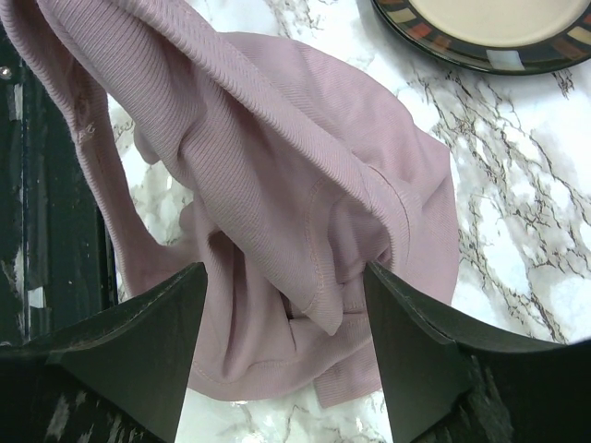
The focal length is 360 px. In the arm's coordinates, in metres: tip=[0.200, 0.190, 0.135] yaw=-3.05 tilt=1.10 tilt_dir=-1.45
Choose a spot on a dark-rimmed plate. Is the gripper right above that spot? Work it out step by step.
Dark-rimmed plate: pixel (560, 51)
Going straight down, the gripper lands at: (286, 275)
Offset right in the picture: about 0.201 m
Offset up in the picture: about 0.171 m
Picture right, in the arm's axes = (cos(yaw), sin(yaw)) = (cos(-3.05), sin(-3.05)) = (-0.996, -0.091)
Picture up, in the arm's axes = (-sin(yaw), cos(yaw)) = (0.091, -0.996)
Move = offset right * picture right + offset up * picture up = 0.201 * (-0.996, -0.091) + 0.171 * (0.091, -0.996) = (-0.185, -0.189) m
New position = tip + move = (0.200, 0.190) + (-0.185, -0.189) = (0.015, 0.001) m
Length of the move = sqrt((-0.185)^2 + (-0.189)^2) = 0.264 m
Lined up (within 0.02 m)? 0.264 >= 0.02, so no
